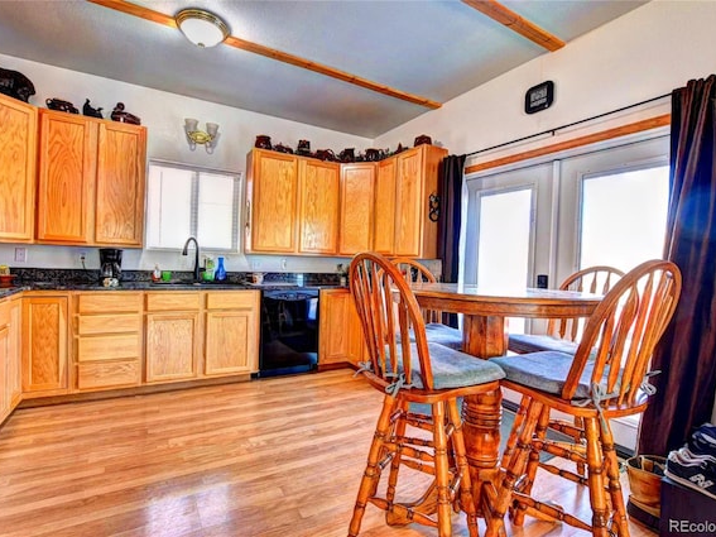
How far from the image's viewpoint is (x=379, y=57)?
9.56 feet

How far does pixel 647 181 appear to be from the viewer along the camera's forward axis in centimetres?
236

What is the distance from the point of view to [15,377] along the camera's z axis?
2496 mm

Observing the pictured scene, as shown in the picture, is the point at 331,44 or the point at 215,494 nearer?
the point at 215,494

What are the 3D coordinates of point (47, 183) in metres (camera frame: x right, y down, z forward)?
(-2.37, -0.64, 2.87)

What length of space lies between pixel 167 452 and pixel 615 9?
12.1 ft

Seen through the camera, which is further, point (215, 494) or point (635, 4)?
point (635, 4)

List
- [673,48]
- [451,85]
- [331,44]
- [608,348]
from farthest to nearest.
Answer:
1. [451,85]
2. [331,44]
3. [673,48]
4. [608,348]

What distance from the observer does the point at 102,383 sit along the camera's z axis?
2.88 m

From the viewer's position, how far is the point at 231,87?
3482 millimetres

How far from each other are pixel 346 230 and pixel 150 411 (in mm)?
2485

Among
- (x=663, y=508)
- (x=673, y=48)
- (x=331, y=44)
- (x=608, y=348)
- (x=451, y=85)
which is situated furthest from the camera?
(x=451, y=85)

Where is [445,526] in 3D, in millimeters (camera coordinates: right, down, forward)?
(285, 848, 1281)

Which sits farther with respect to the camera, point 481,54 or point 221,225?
point 221,225

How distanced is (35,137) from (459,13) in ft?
10.2

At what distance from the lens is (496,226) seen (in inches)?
130

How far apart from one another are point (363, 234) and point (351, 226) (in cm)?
15

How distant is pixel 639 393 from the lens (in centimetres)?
139

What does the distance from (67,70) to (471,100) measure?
11.4ft

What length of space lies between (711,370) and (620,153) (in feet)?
4.40

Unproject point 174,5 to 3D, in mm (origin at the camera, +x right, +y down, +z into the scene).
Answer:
(-1127, -1614, 2341)

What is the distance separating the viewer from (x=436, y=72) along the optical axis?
3144 mm

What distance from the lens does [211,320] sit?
329 cm
